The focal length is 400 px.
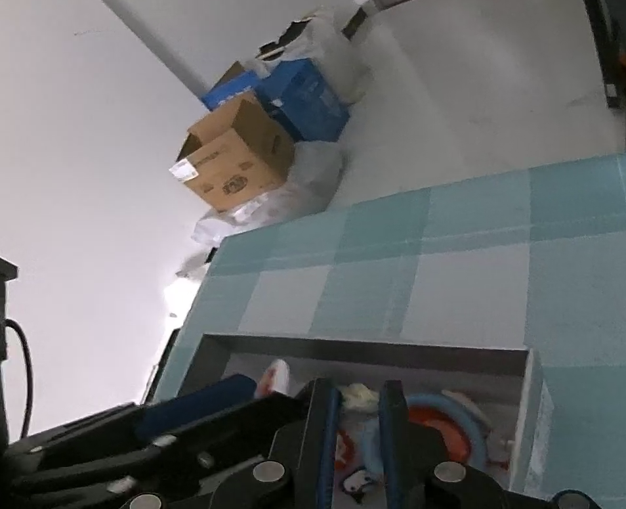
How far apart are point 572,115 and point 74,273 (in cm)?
127.0

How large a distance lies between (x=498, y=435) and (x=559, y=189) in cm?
14.9

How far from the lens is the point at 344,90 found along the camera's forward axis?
4.428 feet

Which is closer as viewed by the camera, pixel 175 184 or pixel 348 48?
pixel 175 184

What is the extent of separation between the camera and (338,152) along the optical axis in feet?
3.732

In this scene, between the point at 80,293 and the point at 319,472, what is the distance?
102.9cm

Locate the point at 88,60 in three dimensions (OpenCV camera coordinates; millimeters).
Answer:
(-642, -550, 918)

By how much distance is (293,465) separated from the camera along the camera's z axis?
0.265 ft

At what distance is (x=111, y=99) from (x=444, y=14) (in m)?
1.428

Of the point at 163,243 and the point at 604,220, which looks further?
the point at 163,243

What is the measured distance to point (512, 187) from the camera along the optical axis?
0.231 meters

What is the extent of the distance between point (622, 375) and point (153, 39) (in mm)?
1394

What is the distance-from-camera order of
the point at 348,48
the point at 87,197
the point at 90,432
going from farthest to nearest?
the point at 348,48 > the point at 87,197 > the point at 90,432

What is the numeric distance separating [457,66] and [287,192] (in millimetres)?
730

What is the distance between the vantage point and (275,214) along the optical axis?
1.022 m

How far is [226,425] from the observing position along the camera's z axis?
0.116m

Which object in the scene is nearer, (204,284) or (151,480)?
(151,480)

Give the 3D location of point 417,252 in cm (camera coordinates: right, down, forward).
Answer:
(6.5, -0.2, 24.8)

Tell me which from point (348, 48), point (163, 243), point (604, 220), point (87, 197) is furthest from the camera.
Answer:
point (348, 48)

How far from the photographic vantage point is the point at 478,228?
0.230 m

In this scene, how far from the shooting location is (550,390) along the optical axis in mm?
148

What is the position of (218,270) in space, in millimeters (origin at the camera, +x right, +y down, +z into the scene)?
(-92, 15, 383)

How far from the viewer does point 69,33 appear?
2.830ft
